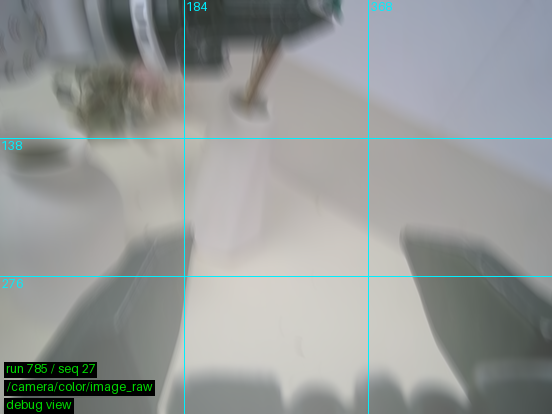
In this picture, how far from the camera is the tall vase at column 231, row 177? ~27.6 centimeters
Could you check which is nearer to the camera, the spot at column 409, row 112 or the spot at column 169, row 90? The spot at column 169, row 90
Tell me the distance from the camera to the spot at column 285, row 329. ~30.2 centimeters
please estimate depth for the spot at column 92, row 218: ~20.0 centimeters
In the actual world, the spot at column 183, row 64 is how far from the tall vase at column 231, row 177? ~9.6 centimeters
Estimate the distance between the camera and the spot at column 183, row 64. ~20.6 centimeters
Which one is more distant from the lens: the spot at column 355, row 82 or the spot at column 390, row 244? The spot at column 355, row 82
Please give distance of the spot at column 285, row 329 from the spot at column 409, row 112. ~55.3 centimeters
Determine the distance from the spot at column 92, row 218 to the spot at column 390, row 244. ~34.1 centimeters
